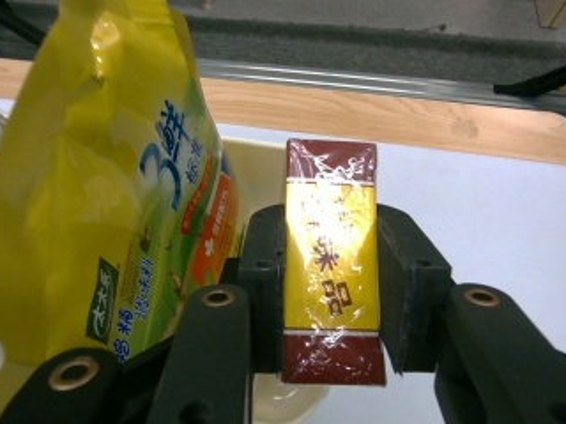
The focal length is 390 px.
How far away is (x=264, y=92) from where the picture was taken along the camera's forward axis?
0.384 meters

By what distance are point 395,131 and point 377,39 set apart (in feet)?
3.328

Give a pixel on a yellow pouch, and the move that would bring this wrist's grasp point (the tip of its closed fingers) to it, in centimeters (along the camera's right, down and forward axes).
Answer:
[87, 204], offset (-5.3, -0.8, -3.0)

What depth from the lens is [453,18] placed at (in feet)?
4.076

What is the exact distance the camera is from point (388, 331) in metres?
0.084

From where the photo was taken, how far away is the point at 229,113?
1.224 feet

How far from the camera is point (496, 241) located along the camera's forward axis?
27.9cm

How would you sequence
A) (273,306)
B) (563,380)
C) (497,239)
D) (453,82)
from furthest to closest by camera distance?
1. (453,82)
2. (497,239)
3. (273,306)
4. (563,380)

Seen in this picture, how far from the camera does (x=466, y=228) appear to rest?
28.5 centimetres

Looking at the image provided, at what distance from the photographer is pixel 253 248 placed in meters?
0.084

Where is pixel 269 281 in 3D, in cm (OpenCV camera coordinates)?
(-0.3, 1.4, 7.6)

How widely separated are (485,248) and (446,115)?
0.469 ft

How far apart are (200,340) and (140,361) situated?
0.013 meters

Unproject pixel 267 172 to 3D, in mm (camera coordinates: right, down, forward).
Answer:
(-9, -24, 233)

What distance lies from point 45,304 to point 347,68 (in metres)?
1.227

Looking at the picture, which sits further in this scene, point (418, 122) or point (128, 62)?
point (418, 122)

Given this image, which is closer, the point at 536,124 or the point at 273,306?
the point at 273,306

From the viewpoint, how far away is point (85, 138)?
83mm
